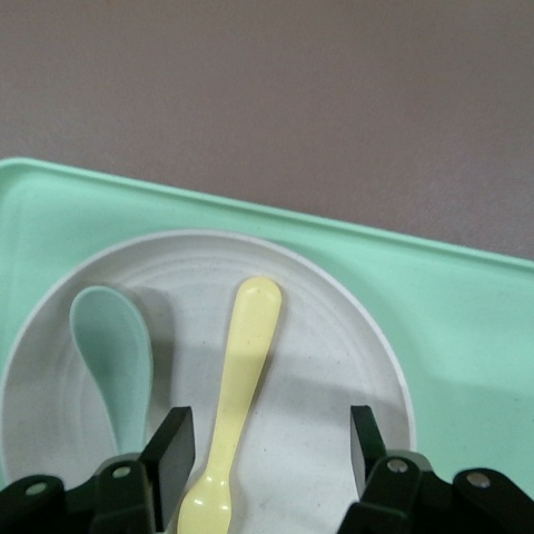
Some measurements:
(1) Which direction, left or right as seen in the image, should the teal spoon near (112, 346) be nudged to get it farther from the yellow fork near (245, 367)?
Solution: left
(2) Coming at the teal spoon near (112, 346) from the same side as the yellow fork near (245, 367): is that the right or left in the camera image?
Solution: right
